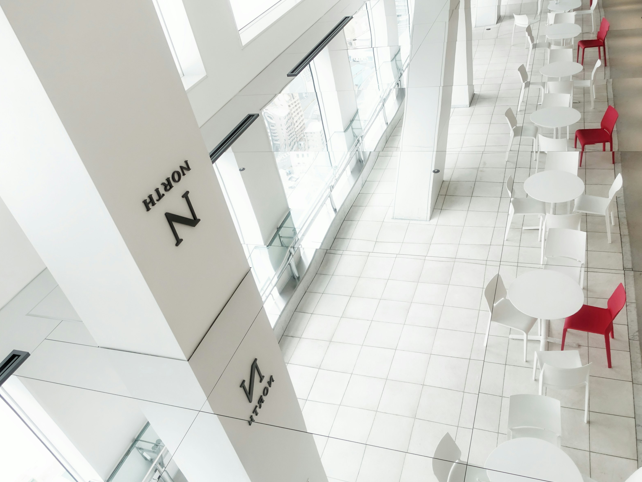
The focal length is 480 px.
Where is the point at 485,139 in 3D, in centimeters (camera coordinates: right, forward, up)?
(220, 637, 136)

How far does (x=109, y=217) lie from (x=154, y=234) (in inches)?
12.6

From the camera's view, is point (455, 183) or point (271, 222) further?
point (455, 183)

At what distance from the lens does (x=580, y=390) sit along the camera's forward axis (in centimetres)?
379

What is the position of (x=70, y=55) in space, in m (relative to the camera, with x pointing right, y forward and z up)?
(-1.04, 2.08, 0.77)

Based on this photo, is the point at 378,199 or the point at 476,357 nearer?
the point at 476,357

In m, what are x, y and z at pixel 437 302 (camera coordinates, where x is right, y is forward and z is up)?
(1.70, 6.92, -0.90)

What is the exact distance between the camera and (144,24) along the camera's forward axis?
8.14ft

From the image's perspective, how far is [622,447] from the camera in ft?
9.90

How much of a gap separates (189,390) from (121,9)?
2.17 m

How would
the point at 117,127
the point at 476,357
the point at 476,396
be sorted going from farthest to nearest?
the point at 476,357, the point at 476,396, the point at 117,127

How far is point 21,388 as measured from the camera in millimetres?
2930

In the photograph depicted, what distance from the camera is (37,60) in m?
1.93

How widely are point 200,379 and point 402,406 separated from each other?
123 inches

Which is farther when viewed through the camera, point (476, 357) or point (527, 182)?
point (476, 357)

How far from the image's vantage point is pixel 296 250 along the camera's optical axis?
6.12m

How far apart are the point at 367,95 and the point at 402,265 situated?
2682 millimetres

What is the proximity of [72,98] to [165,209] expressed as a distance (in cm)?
75

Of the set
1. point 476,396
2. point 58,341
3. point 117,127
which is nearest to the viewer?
point 117,127

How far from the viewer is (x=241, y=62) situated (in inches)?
237

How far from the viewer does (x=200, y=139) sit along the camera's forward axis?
2.95 metres

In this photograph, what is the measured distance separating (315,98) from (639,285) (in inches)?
185

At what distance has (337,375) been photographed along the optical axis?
20.3 ft
